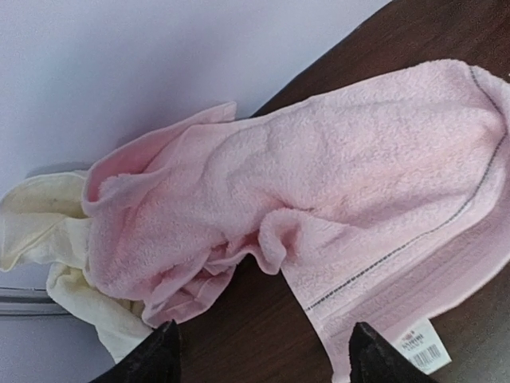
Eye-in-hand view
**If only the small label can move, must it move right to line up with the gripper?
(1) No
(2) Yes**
1

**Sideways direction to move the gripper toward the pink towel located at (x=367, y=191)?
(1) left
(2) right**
2

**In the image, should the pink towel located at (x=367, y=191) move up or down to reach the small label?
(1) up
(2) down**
2

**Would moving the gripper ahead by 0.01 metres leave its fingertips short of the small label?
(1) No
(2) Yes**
2

